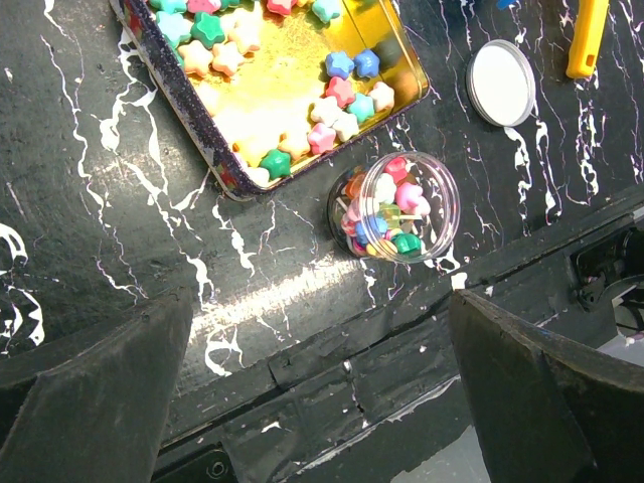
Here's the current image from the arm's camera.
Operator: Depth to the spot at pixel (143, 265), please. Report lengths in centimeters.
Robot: Looking through the camera, the spot at pixel (143, 265) is about 29.4cm away.
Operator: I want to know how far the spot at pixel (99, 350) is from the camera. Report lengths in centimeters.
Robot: From where the picture was taken, the spot at pixel (99, 350) is about 9.0cm away.
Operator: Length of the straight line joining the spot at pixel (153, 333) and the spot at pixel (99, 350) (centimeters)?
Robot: Straight-line distance, the spot at pixel (153, 333) to the spot at pixel (99, 350): 2.8cm.
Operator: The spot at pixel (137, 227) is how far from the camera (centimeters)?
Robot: The spot at pixel (137, 227) is at a depth of 29.3cm.
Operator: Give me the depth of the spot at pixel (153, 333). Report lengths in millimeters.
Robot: Looking through the camera, the spot at pixel (153, 333) is about 118mm away.
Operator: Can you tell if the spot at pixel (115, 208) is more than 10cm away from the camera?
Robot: Yep
